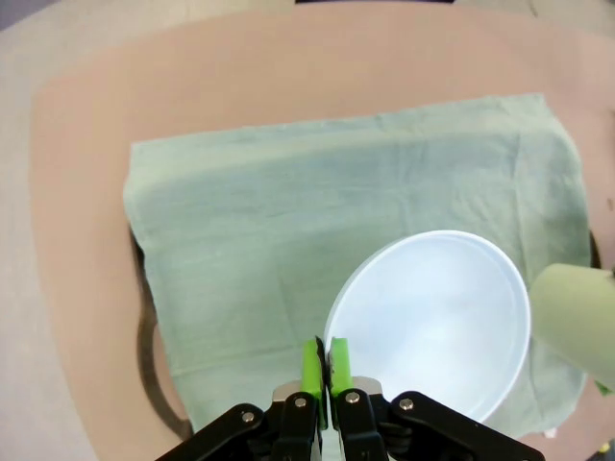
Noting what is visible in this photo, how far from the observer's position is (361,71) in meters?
0.285

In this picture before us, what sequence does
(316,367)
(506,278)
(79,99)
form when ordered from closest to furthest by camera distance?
(316,367) → (506,278) → (79,99)

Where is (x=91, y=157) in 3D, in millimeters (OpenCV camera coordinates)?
(-169, -65, 242)

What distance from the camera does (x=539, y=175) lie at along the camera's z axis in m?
0.295

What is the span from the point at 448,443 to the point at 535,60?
1.501ft

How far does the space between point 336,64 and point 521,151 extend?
203 mm

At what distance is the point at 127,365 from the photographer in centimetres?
24.3

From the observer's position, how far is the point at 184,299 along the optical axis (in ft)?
0.819

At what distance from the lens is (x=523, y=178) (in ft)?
0.976

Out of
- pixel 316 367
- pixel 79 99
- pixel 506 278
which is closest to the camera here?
pixel 316 367

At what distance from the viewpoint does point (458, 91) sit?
0.303m

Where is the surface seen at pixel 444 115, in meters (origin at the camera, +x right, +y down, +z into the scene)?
(0.135, -0.115, 0.295)

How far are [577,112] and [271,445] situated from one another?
0.514 meters

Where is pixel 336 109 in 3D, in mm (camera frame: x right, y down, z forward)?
(30, -108, 279)

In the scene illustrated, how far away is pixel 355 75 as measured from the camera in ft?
0.929

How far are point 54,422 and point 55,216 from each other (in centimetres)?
18.6

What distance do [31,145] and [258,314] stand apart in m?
0.246

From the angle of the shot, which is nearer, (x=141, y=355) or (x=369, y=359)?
(x=369, y=359)

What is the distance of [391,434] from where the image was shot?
93 millimetres

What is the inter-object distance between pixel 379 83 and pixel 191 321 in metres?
0.256

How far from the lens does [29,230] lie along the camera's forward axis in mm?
230

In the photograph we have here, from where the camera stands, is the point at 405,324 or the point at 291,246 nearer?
the point at 405,324

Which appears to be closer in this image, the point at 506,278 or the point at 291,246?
the point at 506,278
